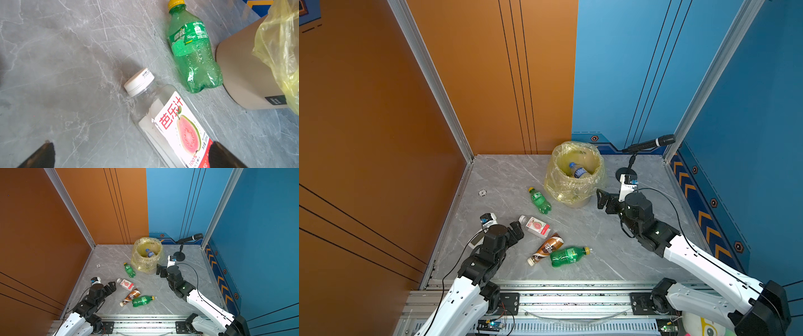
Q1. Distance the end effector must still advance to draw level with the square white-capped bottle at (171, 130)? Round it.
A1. 7 centimetres

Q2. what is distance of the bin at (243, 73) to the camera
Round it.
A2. 30 centimetres

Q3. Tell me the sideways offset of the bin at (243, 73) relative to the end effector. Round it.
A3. 21 centimetres to the right

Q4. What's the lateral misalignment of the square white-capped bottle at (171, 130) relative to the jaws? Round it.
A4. 5 centimetres to the right

